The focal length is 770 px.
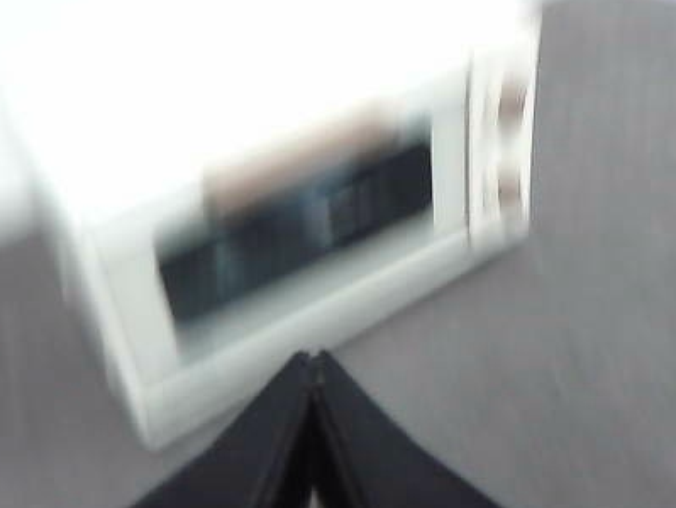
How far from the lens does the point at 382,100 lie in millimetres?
514

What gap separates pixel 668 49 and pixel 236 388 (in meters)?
0.684

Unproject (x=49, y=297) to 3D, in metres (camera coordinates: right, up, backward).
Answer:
(-0.259, -0.039, -0.688)

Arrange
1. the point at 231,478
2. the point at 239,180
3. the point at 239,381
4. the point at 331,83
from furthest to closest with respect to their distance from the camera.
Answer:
the point at 239,381
the point at 331,83
the point at 239,180
the point at 231,478

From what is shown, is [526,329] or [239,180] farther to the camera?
[526,329]

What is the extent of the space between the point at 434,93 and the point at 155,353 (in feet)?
0.880

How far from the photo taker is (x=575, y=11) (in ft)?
3.467

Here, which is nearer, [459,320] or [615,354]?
[615,354]

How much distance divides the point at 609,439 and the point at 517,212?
21.9 centimetres

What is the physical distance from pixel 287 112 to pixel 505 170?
0.734 feet

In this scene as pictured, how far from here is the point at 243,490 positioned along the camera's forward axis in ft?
0.282

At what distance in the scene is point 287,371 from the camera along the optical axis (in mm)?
122

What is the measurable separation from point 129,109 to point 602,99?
566 millimetres

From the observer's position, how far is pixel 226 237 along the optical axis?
0.517 meters

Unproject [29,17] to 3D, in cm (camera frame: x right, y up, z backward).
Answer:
(-29.1, 22.3, -71.0)

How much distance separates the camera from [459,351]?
599mm

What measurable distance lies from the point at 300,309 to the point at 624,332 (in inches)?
9.69

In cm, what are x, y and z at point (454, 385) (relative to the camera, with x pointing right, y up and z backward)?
(8.5, -9.6, -57.2)

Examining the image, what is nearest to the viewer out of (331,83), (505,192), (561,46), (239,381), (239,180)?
(239,180)

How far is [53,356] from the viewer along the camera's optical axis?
628 mm

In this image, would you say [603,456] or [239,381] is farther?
[239,381]

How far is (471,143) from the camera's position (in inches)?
23.52

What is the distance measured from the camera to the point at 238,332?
569 millimetres
